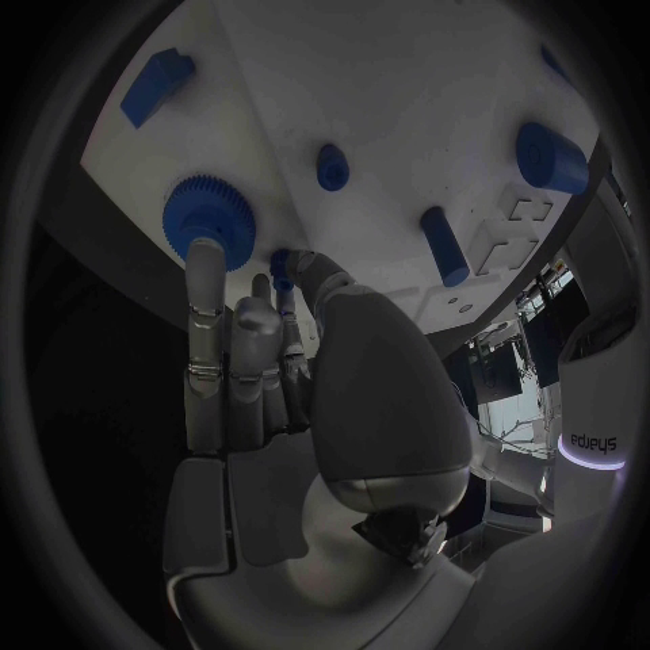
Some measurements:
Tell me how far into the scene the blue gear at (207,213) sits, measured from the camera. Use a full sentence.
Answer:
The blue gear at (207,213) is at a depth of 3.1 in.
Measure the straight-line distance from the blue gear at (207,213) to the surface at (291,156). Use a full sentence.
Answer:
A straight line from the blue gear at (207,213) to the surface at (291,156) would be 2.0 in long.
In this picture, how far from the camera is the surface at (317,191)? Use a full sentence.
Answer:
The surface at (317,191) appears at a camera distance of 3.2 in.
Need depth of the surface at (324,213) from the camera. Tell me briefly.
Answer:
The surface at (324,213) sits 3.6 in from the camera.
How far away does the surface at (291,156) sit from the point where this was shot? Use a full sentence.
Answer:
The distance from the camera to the surface at (291,156) is 2.6 in.
The surface at (481,356) from the surface at (454,202), distance? Use a full sentence.
Answer:
The surface at (454,202) lies at a distance from the surface at (481,356) of about 70.3 in.
